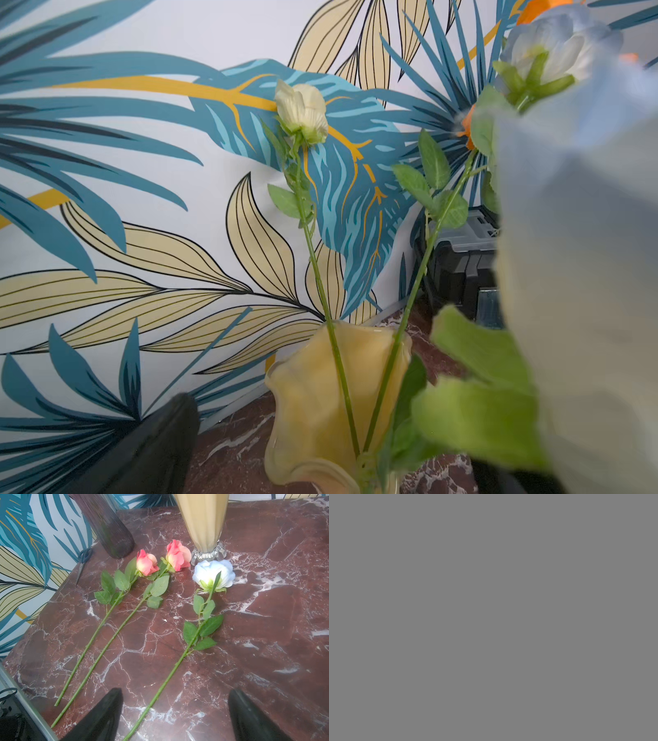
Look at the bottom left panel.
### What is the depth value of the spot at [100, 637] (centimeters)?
38.0 centimeters

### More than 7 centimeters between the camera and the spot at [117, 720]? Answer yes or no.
yes

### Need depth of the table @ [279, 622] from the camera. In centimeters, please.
24.2 centimeters

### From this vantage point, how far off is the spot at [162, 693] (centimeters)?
26.9 centimeters

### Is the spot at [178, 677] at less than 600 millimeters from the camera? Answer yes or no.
yes

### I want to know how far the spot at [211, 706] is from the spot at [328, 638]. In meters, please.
0.218 meters

